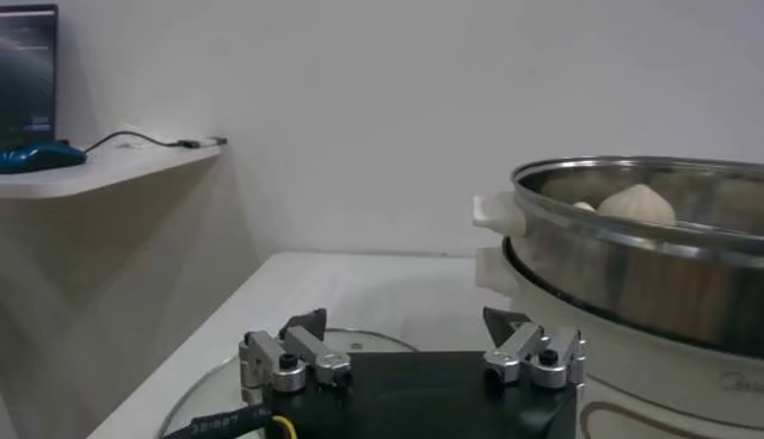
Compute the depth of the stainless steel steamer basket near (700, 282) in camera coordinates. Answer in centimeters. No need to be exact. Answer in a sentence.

The stainless steel steamer basket near (700, 282) lies at roughly 23 centimeters from the camera.

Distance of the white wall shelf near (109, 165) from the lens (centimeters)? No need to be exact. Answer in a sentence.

Looking through the camera, the white wall shelf near (109, 165) is about 52 centimeters away.

